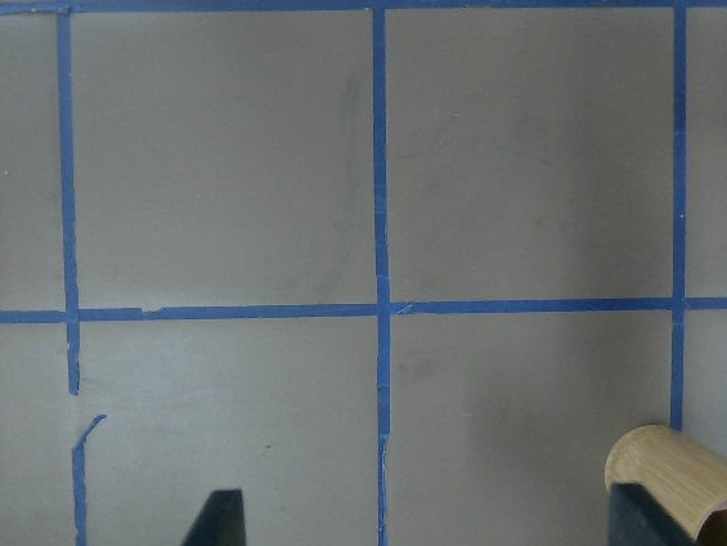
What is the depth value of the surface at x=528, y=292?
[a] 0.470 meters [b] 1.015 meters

[a]

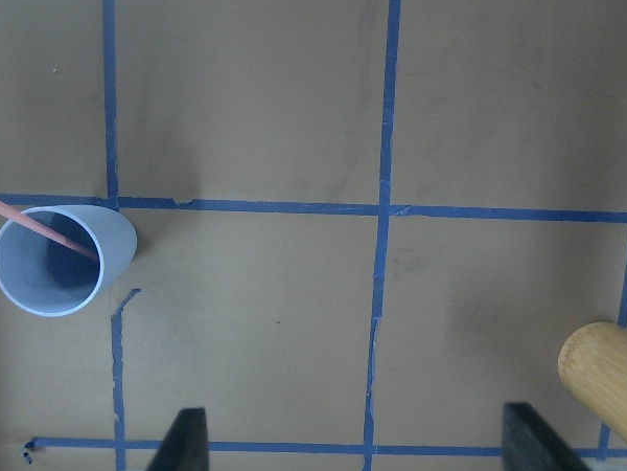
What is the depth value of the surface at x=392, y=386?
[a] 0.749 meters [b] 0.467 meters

[b]

